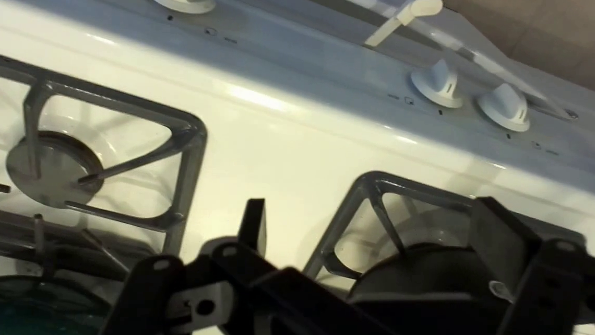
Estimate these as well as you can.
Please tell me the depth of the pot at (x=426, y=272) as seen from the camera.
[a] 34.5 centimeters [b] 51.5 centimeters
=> [a]
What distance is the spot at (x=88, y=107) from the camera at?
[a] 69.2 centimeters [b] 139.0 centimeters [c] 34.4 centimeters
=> [c]
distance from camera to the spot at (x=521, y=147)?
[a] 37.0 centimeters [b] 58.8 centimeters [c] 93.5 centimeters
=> [a]
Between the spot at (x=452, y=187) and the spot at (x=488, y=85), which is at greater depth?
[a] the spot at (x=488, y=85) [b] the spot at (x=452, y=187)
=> [a]
